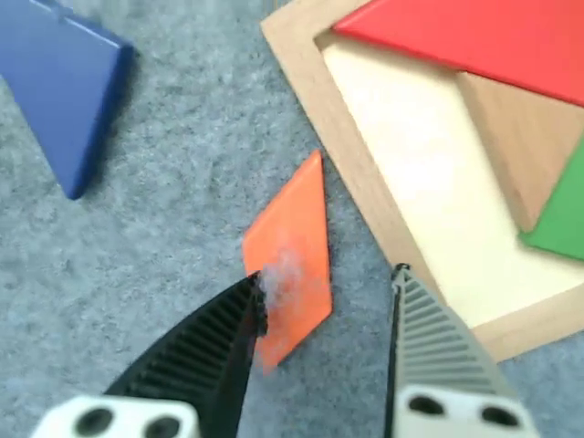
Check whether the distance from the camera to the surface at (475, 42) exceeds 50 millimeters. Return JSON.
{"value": true}
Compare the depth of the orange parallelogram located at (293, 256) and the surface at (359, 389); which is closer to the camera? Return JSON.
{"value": "orange parallelogram located at (293, 256)"}
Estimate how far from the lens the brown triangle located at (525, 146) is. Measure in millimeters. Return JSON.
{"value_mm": 104}
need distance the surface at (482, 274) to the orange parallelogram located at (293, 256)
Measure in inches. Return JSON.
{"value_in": 2.2}
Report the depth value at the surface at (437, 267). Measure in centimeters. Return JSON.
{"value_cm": 12.4}
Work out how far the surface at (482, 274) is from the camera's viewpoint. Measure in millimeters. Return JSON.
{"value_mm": 124}
